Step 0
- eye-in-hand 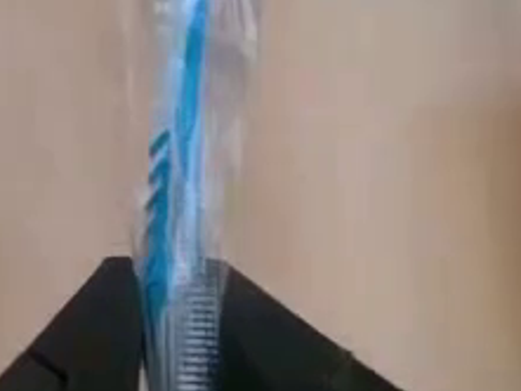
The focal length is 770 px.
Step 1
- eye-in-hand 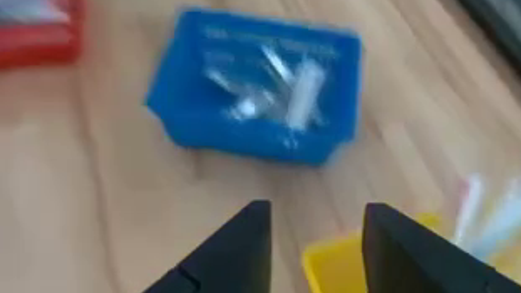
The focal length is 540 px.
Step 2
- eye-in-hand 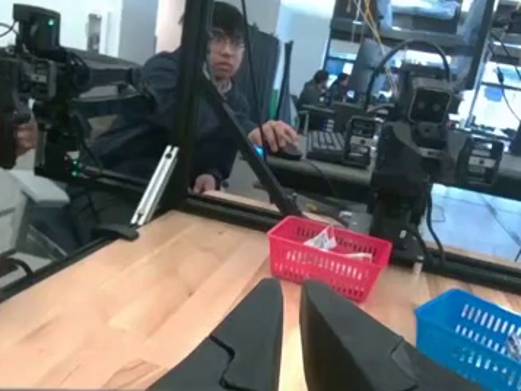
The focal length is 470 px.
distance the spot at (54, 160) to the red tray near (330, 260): 558 millimetres.
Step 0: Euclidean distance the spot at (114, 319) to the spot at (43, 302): 122 millimetres.
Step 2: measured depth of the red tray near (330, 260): 575 millimetres.
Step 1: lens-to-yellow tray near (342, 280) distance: 337 millimetres.
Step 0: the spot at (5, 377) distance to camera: 68 millimetres.
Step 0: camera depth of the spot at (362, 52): 250 millimetres.
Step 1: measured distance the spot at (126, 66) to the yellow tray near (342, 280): 262 millimetres.
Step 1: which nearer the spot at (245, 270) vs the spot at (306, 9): The spot at (245, 270).
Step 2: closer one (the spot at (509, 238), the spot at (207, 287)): The spot at (207, 287).
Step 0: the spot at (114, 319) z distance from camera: 83 millimetres.
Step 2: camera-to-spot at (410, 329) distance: 536 millimetres.
